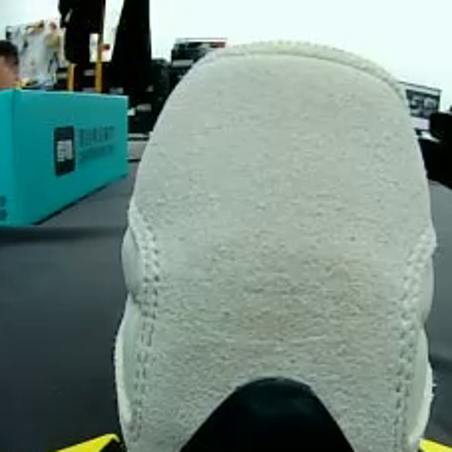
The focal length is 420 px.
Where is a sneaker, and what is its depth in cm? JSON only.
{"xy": [281, 255], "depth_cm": 7.4}
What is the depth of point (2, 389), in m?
0.155
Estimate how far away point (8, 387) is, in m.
0.157
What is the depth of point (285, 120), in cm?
7.5
